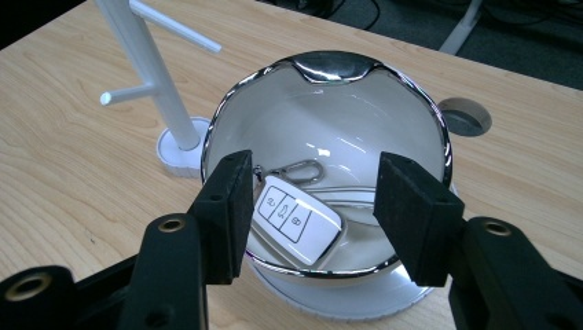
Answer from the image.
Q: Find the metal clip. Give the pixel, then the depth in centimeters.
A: (296, 169), 21.8 centimeters
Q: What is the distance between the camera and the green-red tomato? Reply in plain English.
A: I'd need a view that shows the green-red tomato, and this one doesn't.
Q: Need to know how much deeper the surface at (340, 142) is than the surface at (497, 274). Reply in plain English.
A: Around 15.8 centimeters, I think.
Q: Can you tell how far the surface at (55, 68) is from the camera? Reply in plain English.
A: It's roughly 36.8 centimeters from the lens.
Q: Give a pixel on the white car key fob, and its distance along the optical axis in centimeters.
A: (296, 220), 17.8 centimeters
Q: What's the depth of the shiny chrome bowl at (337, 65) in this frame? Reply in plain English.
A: The depth is 15.2 centimeters.
